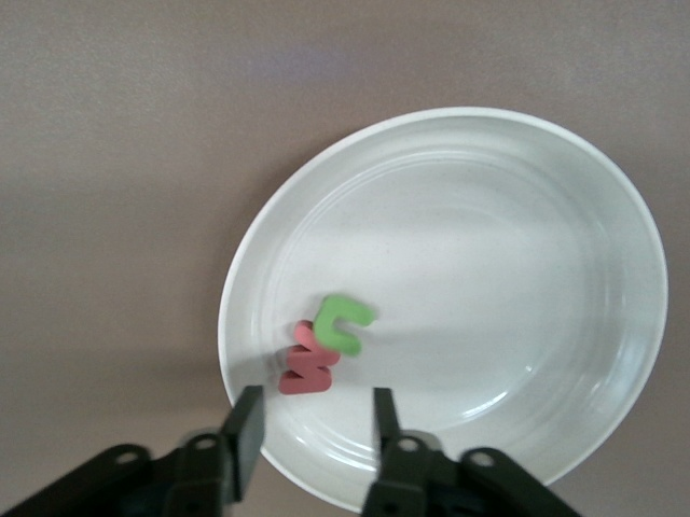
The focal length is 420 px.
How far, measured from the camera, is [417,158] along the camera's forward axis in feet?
0.56

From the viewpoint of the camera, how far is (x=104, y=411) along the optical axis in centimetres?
20.8

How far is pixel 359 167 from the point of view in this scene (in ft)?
0.55

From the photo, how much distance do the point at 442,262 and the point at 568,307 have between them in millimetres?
67

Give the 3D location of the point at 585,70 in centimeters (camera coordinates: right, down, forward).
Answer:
(10.2, -8.1, 17.6)

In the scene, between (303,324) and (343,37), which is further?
(303,324)

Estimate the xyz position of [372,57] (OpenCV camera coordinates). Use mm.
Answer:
(10, -83, 169)

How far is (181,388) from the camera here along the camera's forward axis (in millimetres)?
207

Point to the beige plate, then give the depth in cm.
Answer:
[539, 237], 18.8 cm

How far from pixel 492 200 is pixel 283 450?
15.1 centimetres

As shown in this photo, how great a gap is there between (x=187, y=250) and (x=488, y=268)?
138 millimetres

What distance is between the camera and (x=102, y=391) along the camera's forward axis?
0.671ft

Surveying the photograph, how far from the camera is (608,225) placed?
17.8 cm

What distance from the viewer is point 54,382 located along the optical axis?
20.1 cm

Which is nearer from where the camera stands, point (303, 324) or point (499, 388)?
point (303, 324)

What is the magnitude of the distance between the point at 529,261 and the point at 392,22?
0.393ft

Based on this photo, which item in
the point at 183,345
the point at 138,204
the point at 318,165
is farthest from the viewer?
the point at 183,345

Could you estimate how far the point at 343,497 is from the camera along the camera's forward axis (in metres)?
0.21
